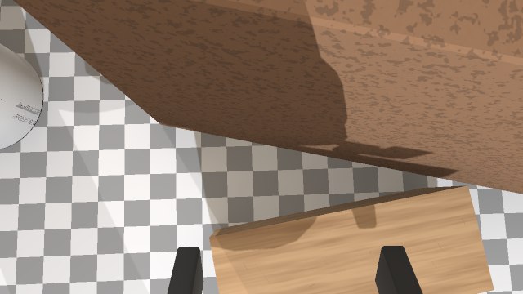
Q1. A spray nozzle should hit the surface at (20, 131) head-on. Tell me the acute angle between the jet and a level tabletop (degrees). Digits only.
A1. 0

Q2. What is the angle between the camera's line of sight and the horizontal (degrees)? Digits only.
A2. 83

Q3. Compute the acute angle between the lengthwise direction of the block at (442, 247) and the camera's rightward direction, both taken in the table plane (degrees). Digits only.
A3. 11

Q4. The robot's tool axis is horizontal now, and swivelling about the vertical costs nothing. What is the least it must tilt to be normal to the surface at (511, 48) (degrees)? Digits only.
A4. 90

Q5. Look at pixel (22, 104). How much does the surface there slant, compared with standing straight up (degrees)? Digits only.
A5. 0

